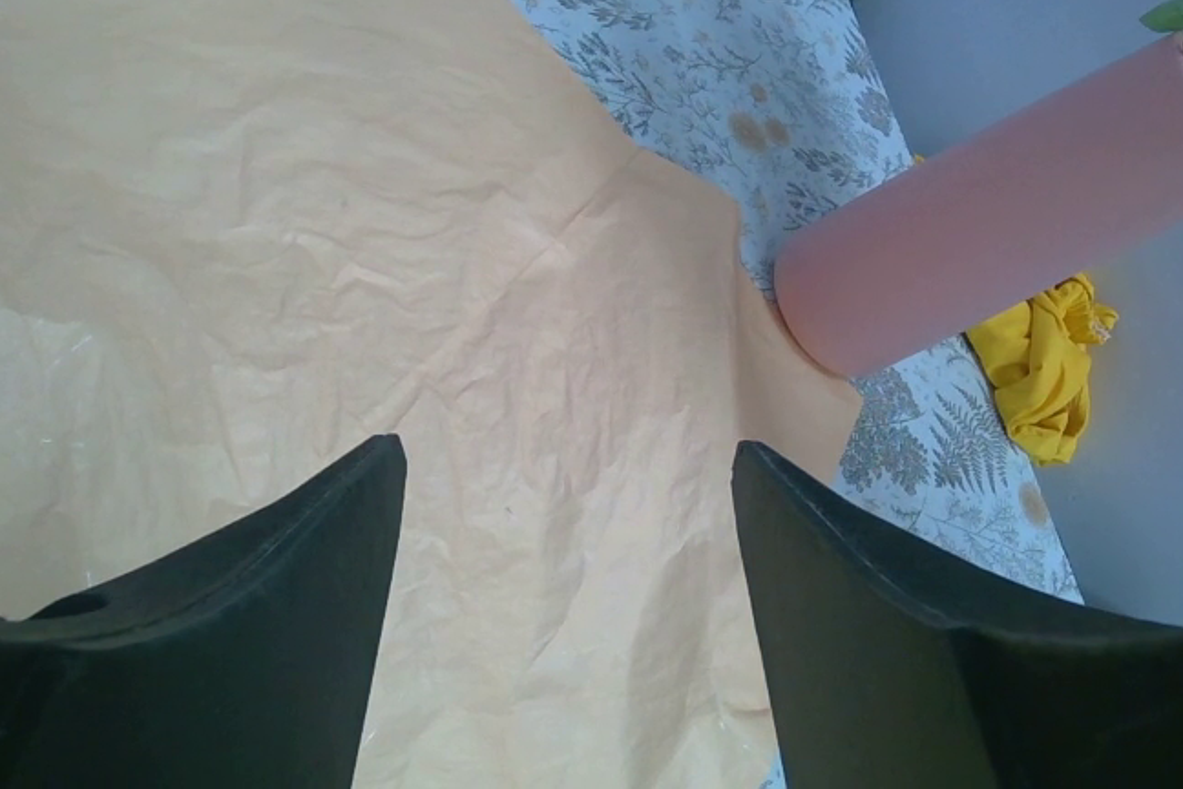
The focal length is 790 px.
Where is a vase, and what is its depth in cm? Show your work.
Position in the image: (1014, 212)
Opposite edges: (973, 137), (1051, 284)
Apparent span = sqrt((1051 - 973)^2 + (284 - 137)^2) = 166 px
Real span: about 10.0 cm
Distance = focal length * real span / apparent span = 790 * 10.0 / 166 = 47.6 cm
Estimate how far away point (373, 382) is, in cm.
38.5
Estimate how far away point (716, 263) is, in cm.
52.0
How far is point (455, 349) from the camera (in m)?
0.419
